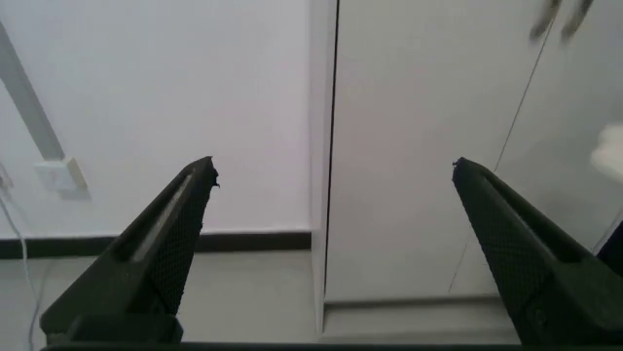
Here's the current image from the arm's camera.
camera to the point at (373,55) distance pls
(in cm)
Depth: 32.1 cm.
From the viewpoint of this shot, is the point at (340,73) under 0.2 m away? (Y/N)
N
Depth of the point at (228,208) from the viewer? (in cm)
Roughly 71.0 cm from the viewpoint.
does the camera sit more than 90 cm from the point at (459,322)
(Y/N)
N
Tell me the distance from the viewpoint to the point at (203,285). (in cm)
It's 70.2 cm away.
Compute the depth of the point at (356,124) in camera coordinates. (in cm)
Close to 36.2 cm.
